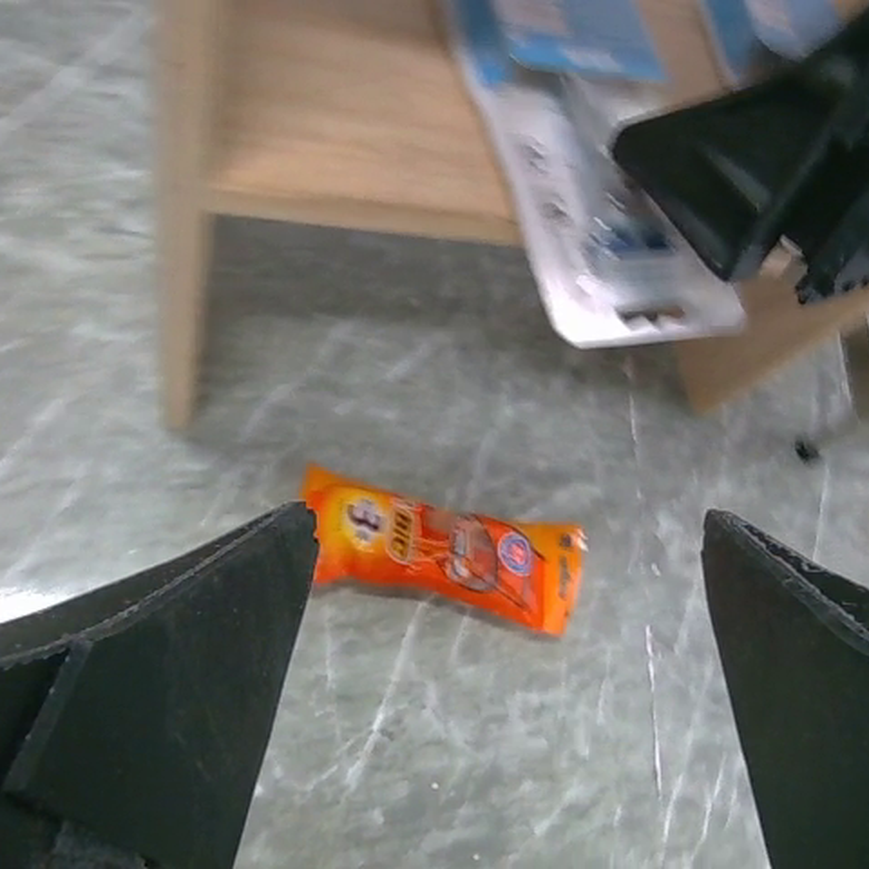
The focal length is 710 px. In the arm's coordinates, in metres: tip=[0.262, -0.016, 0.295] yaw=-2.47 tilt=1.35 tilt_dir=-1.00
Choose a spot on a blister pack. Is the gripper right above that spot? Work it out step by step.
Blister pack: pixel (560, 71)
Spot straight below the gripper: (300, 675)
Gap right in the picture ≈ 0.041 m
Gap up in the picture ≈ 0.230 m
Picture right, in the arm's axes = (cos(yaw), sin(yaw)) = (cos(-2.47), sin(-2.47)) = (-0.783, -0.622)
Picture up, in the arm's axes = (-sin(yaw), cos(yaw)) = (0.622, -0.783)
Move = gap right × picture right + gap up × picture up = 0.041 × (-0.783, -0.622) + 0.230 × (0.622, -0.783) = (0.111, -0.206) m
Target = tip + move = (0.262, -0.016) + (0.111, -0.206) = (0.373, -0.222) m
Distance to move = √(0.111² + (-0.206)²) = 0.234 m
Lined up (within 0.02 m)? 0.234 ≥ 0.02, so no
